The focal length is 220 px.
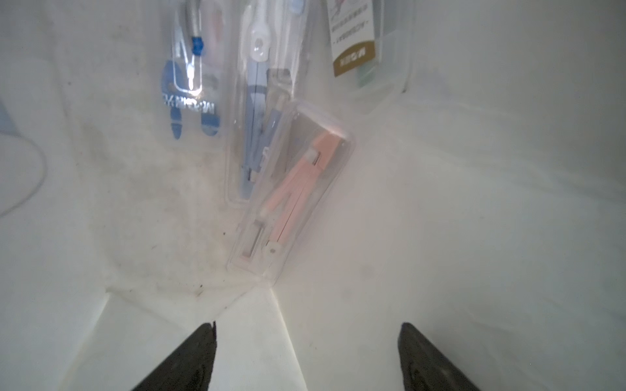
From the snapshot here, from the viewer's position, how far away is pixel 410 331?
0.277 ft

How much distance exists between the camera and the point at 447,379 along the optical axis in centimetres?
6.3

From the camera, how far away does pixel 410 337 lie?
82 millimetres

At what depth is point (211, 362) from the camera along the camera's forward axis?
0.293 ft
